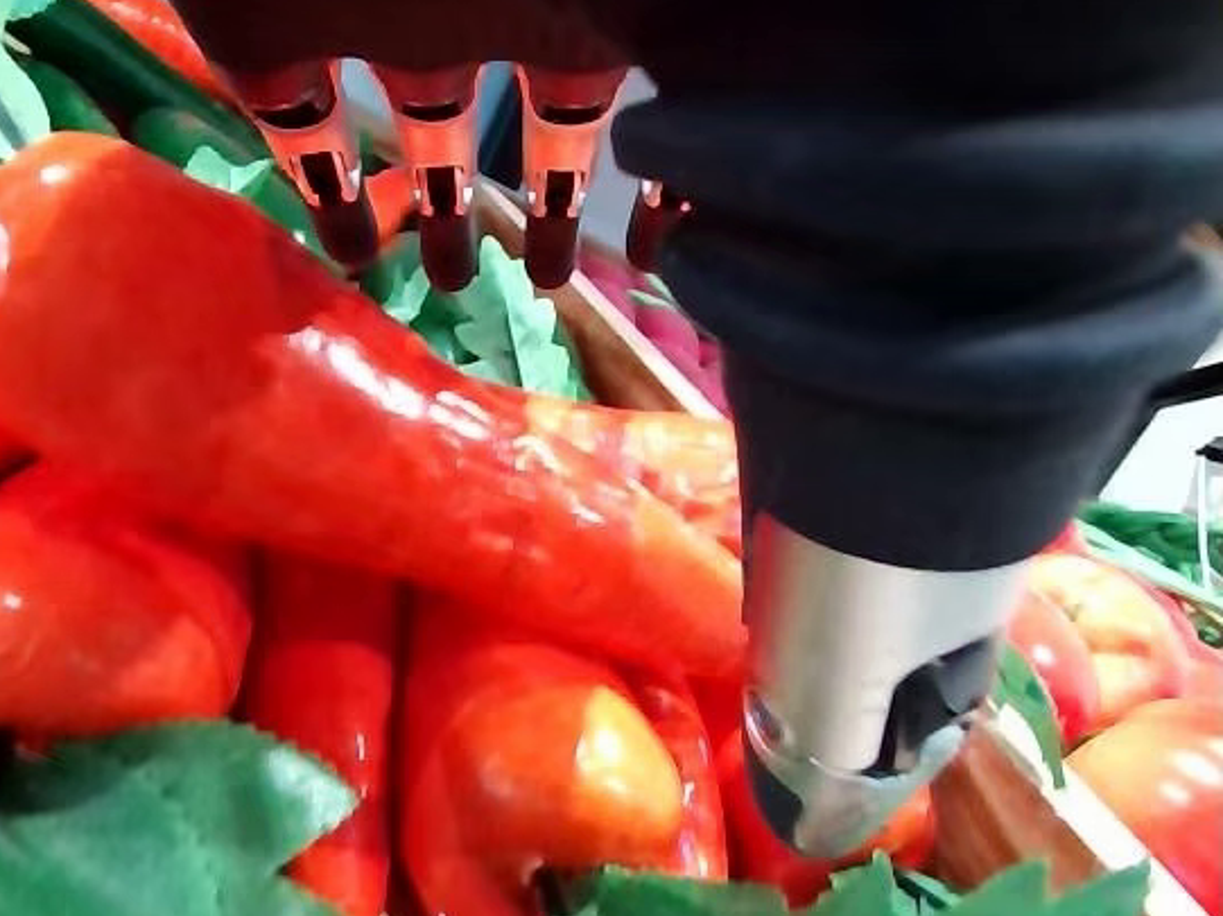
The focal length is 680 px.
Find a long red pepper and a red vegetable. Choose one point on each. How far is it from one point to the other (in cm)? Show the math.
Long red pepper: at (145, 326), depth: about 9.7 cm
Red vegetable: at (55, 614), depth: about 9.5 cm
Gap in the image plane: about 4.2 cm
Depth gap = 9.7 - 9.5 = 0.2 cm
Total distance = sqrt(gap in the image plane^2 + depth gap^2) = sqrt(4.2^2 + 0.2^2) = 4.2 cm
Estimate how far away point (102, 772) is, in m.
0.09
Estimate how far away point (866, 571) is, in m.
0.07
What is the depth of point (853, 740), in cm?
8.1
